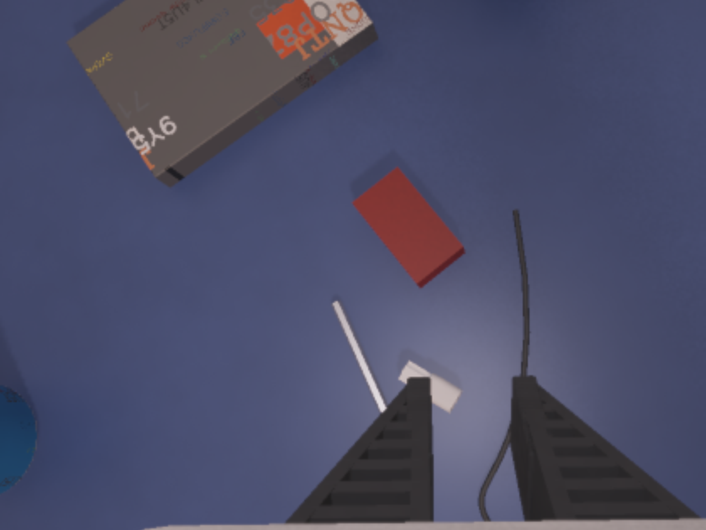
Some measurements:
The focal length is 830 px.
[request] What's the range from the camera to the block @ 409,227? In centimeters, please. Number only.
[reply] 46.6
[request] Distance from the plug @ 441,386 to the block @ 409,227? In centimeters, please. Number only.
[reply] 9.0
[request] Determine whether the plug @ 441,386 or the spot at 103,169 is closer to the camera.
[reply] plug @ 441,386
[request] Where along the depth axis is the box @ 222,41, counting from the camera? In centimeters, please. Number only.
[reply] 50.4
